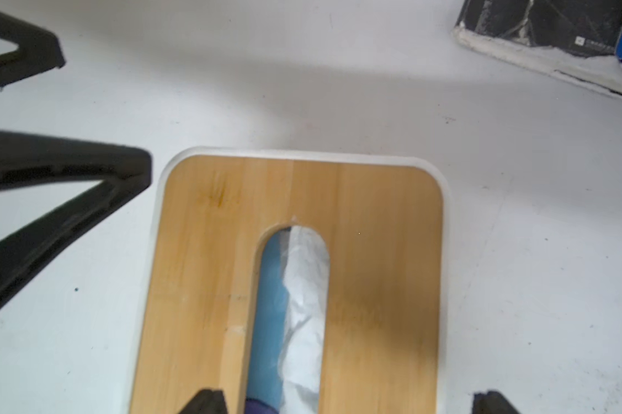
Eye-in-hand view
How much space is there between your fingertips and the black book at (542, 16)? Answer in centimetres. Around 21.9 centimetres, I'd say.
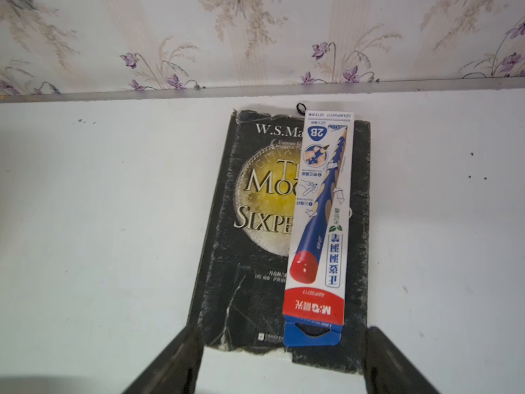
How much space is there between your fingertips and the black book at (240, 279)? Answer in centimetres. Around 12.0 centimetres, I'd say.
